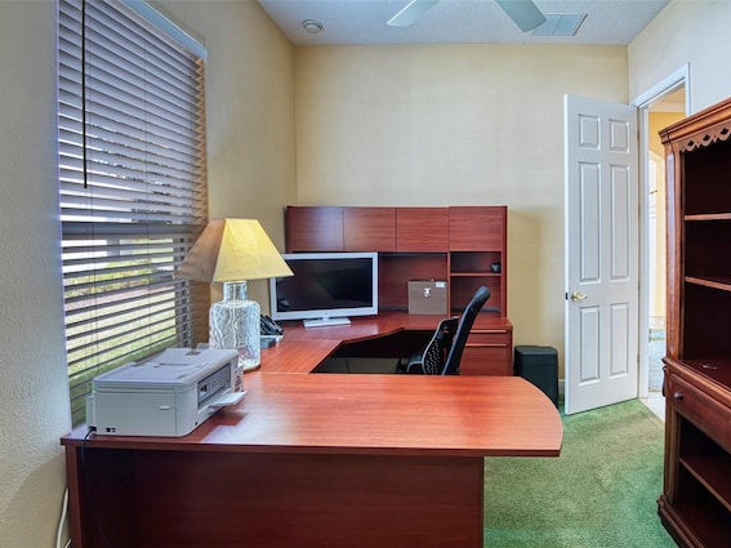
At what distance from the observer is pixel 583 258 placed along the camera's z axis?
10.9ft

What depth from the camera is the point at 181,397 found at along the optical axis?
1342mm

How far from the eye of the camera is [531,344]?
3.81 metres

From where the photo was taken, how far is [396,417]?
145 cm

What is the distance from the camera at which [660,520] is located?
83.8 inches

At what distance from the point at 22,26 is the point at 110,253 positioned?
0.71 meters

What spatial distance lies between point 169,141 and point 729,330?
2.57m

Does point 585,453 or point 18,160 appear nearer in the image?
point 18,160

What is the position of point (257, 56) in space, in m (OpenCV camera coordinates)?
(-0.68, -1.38, 2.99)

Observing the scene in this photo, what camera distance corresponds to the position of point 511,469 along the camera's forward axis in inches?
103

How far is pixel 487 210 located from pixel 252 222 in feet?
6.47

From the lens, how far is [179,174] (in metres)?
2.14

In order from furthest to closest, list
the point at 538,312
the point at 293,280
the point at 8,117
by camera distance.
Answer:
the point at 538,312 > the point at 293,280 > the point at 8,117

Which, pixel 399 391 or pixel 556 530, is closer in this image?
pixel 399 391

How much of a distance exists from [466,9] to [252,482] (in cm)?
308

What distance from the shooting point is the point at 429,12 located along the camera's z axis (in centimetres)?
314

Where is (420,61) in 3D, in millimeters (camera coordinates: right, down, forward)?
(440, -1685, 3731)

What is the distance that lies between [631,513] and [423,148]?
9.04 feet

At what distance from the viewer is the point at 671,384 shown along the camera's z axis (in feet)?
6.78

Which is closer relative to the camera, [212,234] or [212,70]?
[212,234]

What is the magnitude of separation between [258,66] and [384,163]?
123 centimetres

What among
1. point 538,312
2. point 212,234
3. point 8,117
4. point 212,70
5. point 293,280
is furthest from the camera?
point 538,312

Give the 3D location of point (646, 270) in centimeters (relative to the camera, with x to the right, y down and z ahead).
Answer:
(214, -3, 357)
